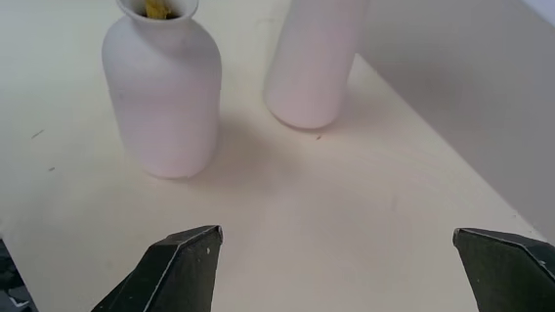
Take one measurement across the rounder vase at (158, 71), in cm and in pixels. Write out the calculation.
Actual size ~ 7.3 cm
Opposite edges: (105, 71), (221, 71)
Apparent size = 221 - 105 = 116 px
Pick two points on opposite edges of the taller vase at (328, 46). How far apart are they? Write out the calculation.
Actual size ~ 7.2 cm
Opposite edges: (281, 34), (355, 54)
Apparent size = sqrt((355 - 281)**2 + (54 - 34)**2) = 77 px
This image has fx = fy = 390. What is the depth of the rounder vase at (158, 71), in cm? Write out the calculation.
Distance from the camera = focal length * actual size / apparent size = 390 * 7.3 / 116 = 24.5 cm
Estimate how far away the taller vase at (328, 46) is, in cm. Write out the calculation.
Distance from the camera = focal length * actual size / apparent size = 390 * 7.2 / 77 = 36.5 cm
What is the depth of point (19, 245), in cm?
27.2
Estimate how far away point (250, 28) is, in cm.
46.0
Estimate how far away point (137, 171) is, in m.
0.33
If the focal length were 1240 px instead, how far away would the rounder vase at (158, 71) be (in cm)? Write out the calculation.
Distance from the camera = focal length * actual size / apparent size = 1240 * 7.3 / 116 = 78.0 cm
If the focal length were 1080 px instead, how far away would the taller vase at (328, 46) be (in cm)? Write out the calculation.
Distance from the camera = focal length * actual size / apparent size = 1080 * 7.2 / 77 = 101.0 cm
